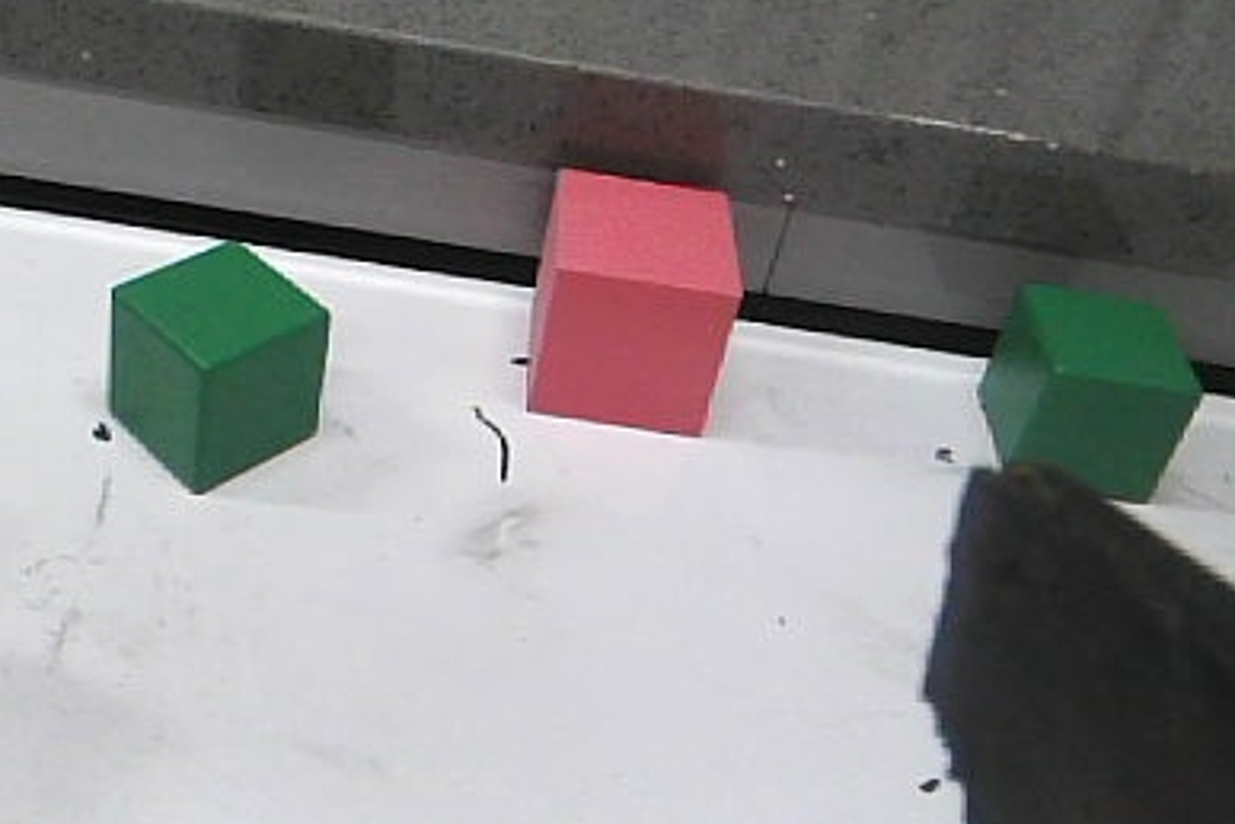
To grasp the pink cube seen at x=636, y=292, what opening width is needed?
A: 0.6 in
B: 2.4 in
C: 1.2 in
B
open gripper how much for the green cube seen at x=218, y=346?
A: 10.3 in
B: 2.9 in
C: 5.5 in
B
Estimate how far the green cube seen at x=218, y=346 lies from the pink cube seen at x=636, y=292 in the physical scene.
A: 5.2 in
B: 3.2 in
A
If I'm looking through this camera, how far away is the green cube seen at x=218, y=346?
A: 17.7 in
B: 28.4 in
A
